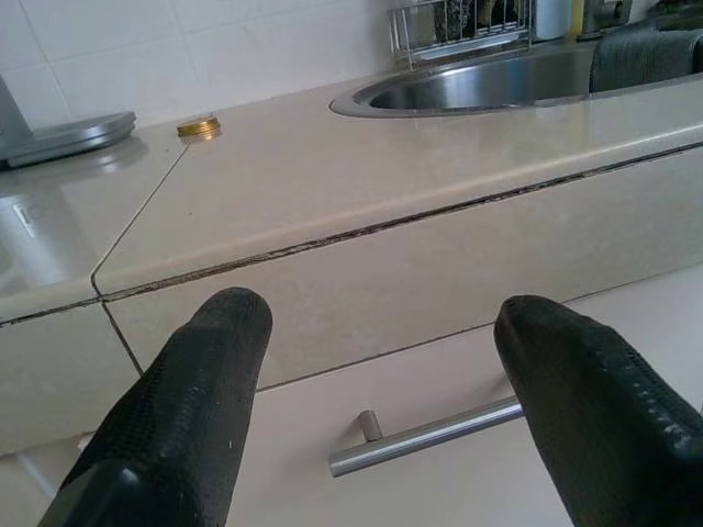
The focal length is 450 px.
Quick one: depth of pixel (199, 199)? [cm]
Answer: 27.2
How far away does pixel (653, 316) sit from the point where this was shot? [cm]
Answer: 27.3
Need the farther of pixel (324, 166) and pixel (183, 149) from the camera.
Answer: pixel (183, 149)
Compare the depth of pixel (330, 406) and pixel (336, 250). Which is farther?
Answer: pixel (330, 406)
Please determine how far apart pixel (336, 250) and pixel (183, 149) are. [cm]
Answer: 30.1
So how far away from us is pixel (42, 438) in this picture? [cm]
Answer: 22.2
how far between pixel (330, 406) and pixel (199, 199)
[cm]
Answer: 14.6
